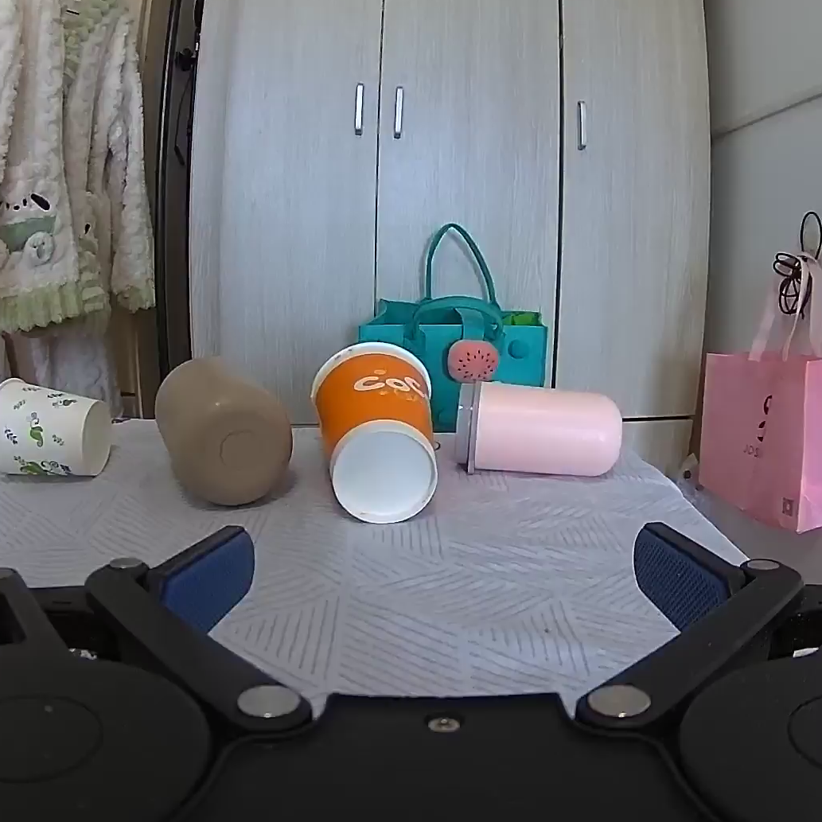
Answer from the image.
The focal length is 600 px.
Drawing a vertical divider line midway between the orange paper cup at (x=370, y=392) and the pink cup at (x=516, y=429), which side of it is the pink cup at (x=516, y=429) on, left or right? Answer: right
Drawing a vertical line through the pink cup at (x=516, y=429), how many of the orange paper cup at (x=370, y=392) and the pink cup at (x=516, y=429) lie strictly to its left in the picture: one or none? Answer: one
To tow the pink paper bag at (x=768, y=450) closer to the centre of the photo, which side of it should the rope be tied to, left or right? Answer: left
